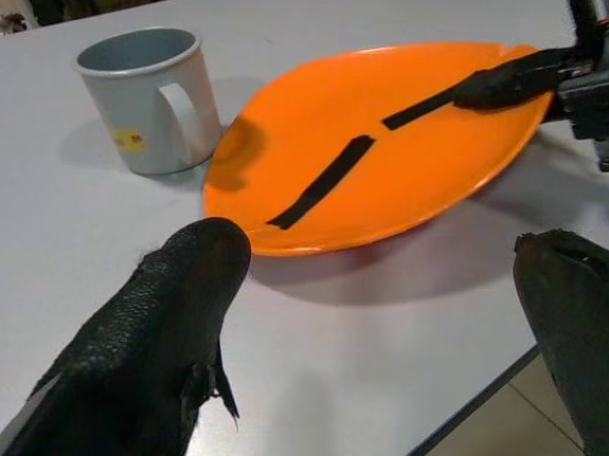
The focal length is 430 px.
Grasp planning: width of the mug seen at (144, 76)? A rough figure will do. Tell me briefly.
7 centimeters
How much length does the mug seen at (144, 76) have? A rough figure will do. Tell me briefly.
It's 11 centimeters long.
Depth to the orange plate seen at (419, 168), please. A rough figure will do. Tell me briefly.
26 centimeters.
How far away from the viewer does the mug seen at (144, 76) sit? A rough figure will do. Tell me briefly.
About 26 centimeters.
